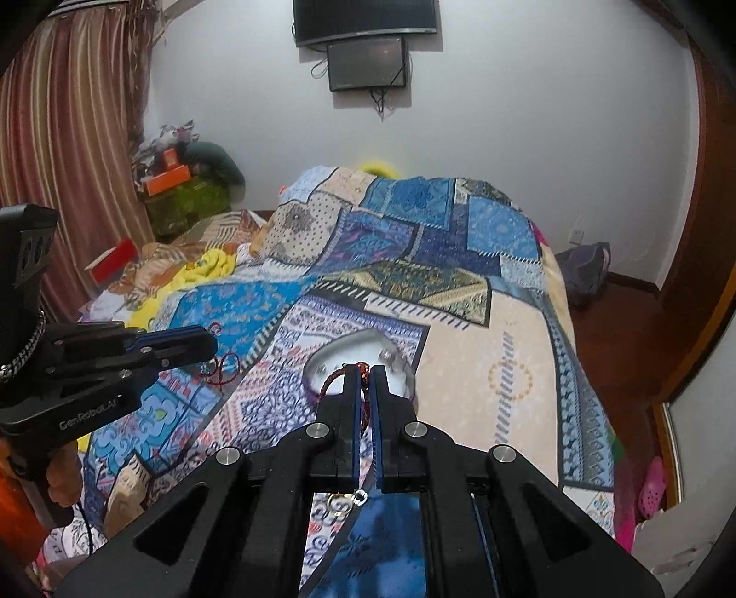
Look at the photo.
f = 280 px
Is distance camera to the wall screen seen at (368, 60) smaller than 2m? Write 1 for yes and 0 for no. 1
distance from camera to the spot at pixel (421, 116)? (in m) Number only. 1.183
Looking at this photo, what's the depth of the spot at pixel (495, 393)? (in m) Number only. 0.257
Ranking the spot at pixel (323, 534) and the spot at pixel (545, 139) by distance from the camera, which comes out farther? spot at pixel (545, 139)
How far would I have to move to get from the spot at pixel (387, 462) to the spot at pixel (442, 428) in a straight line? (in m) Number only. 0.188
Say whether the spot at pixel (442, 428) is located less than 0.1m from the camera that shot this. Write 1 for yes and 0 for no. 0
